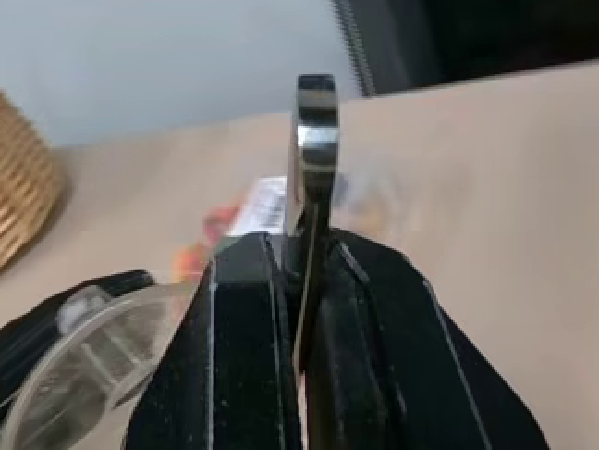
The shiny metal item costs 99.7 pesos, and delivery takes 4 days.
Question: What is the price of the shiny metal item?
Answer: 99.7 pesos

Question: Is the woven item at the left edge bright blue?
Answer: No, it's tan.

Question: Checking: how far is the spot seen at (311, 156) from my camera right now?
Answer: 7.1 cm

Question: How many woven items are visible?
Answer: One

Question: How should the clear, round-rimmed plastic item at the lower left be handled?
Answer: Grip it gently so the thin plastic doesn't crack or bend.

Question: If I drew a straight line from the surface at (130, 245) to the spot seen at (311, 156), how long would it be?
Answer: 45.3 cm

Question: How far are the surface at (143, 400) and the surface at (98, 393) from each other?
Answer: 10.6 cm

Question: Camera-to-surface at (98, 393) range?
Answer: 16.5 cm

